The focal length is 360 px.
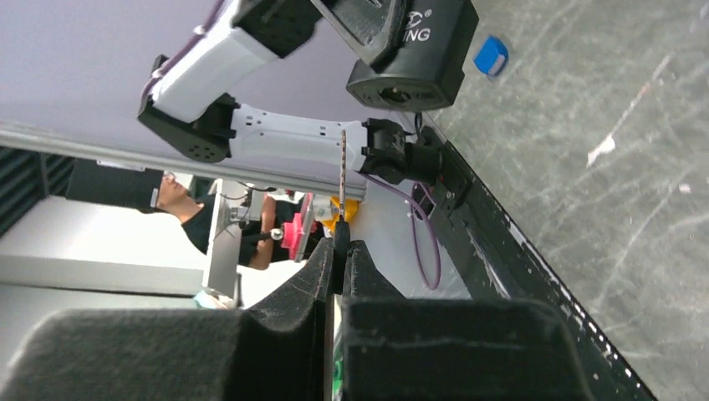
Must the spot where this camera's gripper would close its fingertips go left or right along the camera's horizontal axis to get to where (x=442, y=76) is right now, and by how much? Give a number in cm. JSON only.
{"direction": "right", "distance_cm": 4.0}

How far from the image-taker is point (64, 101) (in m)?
0.720

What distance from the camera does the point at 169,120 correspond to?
43.9cm

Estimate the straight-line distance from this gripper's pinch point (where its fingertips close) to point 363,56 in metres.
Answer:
0.087

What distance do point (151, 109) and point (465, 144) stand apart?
0.435 metres

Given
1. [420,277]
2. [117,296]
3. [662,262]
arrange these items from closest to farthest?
[662,262]
[420,277]
[117,296]

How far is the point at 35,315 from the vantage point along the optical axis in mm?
2778

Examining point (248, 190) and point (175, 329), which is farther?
point (248, 190)

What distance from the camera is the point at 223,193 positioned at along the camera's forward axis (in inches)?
40.05

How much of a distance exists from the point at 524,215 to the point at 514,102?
15.4cm

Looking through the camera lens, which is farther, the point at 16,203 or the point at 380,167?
the point at 16,203

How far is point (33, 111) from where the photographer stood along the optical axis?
722mm

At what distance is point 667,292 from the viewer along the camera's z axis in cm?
27.9

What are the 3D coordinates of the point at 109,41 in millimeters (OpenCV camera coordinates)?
(-471, -296, 673)

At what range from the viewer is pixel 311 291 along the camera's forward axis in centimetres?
8.6

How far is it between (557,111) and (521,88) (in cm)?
7.7

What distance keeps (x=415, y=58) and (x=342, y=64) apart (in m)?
0.673

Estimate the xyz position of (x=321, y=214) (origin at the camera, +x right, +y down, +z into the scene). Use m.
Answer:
(-0.109, 0.043, 1.001)

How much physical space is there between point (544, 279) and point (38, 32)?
2.971ft

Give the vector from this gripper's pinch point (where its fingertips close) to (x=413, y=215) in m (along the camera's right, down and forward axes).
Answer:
(0.104, 0.012, 0.534)

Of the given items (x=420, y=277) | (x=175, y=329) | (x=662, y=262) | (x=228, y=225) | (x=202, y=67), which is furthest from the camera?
(x=228, y=225)

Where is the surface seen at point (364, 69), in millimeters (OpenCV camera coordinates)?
(2, -61, 172)

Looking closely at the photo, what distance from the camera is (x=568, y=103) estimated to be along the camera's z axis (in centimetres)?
39.4

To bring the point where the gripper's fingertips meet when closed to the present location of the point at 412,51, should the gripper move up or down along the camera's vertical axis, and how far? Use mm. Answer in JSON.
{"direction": "up", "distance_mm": 83}

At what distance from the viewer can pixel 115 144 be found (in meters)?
0.790

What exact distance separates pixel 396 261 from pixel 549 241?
0.365 meters
